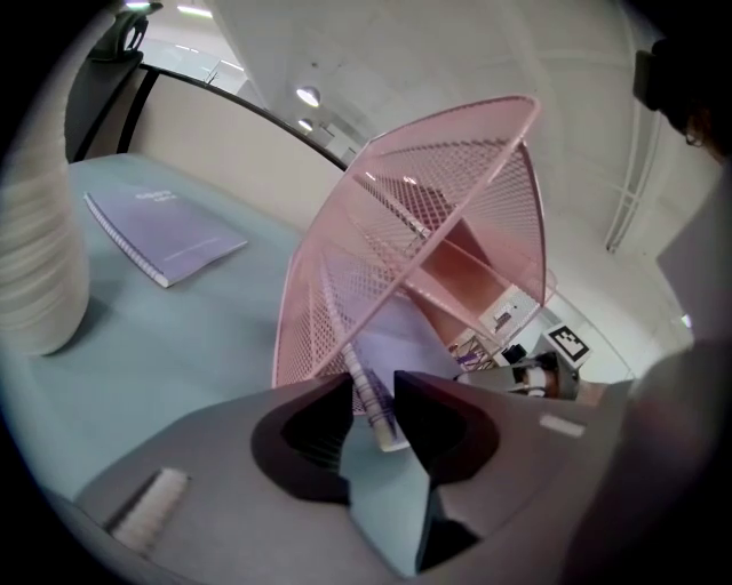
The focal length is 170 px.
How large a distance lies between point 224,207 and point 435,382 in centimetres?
51.2

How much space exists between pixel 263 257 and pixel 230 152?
382mm

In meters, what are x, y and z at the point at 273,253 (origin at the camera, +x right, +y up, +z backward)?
(-0.192, 0.074, -0.322)

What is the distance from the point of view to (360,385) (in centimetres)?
9.0

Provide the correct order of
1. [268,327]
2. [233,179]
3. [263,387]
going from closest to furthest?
[263,387] < [268,327] < [233,179]

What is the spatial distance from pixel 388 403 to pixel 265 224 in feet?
1.579

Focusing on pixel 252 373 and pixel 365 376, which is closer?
pixel 365 376

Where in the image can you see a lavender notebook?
(394, 337)

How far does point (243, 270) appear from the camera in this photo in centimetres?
22.6

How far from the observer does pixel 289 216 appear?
51.1 centimetres

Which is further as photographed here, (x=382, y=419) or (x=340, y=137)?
(x=340, y=137)

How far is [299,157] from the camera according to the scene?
0.412 m

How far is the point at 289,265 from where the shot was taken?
12.23 inches

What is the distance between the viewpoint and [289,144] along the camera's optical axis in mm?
380

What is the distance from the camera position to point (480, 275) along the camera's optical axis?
0.271 meters

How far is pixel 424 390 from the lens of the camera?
0.068 meters

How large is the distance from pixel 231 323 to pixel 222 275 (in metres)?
0.081

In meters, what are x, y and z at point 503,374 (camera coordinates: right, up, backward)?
(0.140, -0.088, -0.141)
